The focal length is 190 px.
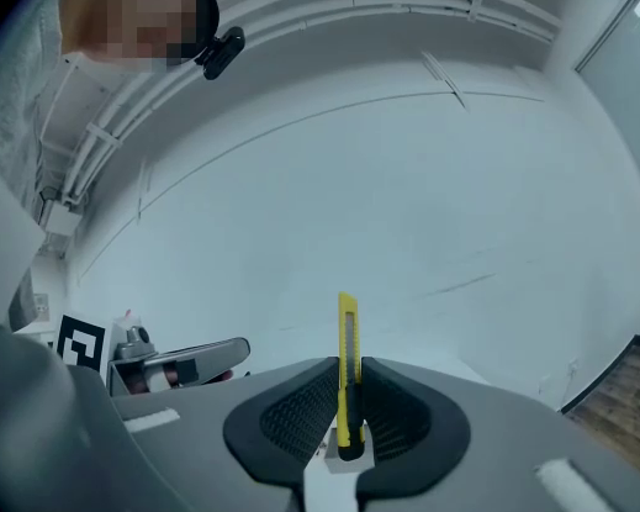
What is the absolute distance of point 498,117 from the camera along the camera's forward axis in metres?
0.651

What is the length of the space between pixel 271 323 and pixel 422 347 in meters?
0.671

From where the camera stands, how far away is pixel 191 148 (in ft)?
3.968

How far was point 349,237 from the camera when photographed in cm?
78.8

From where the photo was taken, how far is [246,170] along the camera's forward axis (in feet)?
3.277

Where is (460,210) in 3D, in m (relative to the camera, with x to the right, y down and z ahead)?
(0.608, -0.212, 0.669)

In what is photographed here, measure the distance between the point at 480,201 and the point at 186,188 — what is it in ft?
5.618

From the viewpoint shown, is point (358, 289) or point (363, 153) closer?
point (358, 289)

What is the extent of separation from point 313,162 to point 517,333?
4.191 feet

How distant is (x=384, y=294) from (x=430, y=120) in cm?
94.4

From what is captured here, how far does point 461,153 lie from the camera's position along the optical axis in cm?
69.6

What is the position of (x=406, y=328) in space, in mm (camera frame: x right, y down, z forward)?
(345, 297, 669)

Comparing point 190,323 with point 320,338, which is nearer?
point 320,338

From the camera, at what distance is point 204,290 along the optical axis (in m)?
0.964

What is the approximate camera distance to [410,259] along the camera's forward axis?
705 millimetres

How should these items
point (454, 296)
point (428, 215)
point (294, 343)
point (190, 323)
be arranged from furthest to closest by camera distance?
point (190, 323) > point (294, 343) > point (428, 215) > point (454, 296)

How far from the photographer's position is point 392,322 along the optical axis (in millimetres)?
688

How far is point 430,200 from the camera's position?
713 millimetres

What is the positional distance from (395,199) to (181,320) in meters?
1.354

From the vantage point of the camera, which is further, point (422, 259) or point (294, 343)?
point (294, 343)

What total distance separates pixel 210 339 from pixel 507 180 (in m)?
1.763

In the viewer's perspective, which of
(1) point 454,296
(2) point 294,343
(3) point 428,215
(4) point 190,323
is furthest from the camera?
(4) point 190,323

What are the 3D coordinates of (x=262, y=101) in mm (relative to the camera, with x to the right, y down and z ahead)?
(-433, -1063, 1092)
